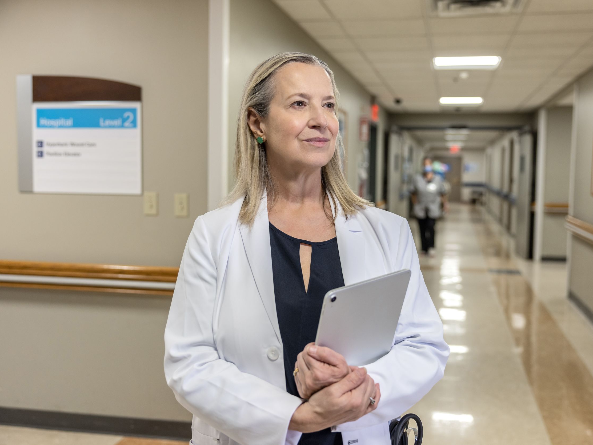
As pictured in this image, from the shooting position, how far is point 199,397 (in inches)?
44.3

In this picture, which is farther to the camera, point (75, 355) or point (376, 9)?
point (376, 9)

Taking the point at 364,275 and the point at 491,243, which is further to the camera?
the point at 491,243

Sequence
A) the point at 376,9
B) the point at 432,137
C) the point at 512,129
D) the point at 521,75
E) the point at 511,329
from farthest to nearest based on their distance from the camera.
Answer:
the point at 432,137 > the point at 512,129 > the point at 521,75 > the point at 511,329 > the point at 376,9

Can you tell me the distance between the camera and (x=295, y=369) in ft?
3.63

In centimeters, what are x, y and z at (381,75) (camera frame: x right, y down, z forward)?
(105, -180, 672)

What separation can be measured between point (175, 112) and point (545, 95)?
6.75 m

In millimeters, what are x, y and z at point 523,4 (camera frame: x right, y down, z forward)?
(1511, -1454, 3627)

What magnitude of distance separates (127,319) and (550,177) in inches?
315

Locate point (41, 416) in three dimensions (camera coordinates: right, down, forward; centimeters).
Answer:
(-149, 114, 327)

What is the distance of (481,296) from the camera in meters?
6.45

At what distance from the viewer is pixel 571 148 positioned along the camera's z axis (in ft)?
29.1

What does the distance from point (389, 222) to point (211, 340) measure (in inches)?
19.4

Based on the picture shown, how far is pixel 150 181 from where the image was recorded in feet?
10.2

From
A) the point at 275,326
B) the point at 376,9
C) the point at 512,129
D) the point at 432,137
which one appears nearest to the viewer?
the point at 275,326

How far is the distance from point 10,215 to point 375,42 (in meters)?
3.31

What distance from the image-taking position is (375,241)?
1284 millimetres

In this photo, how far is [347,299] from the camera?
97cm

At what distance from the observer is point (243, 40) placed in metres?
3.21

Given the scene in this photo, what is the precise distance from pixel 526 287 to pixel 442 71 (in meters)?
2.97

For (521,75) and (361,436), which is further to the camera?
(521,75)

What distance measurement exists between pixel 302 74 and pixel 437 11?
10.0 feet

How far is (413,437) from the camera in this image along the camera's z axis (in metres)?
3.50
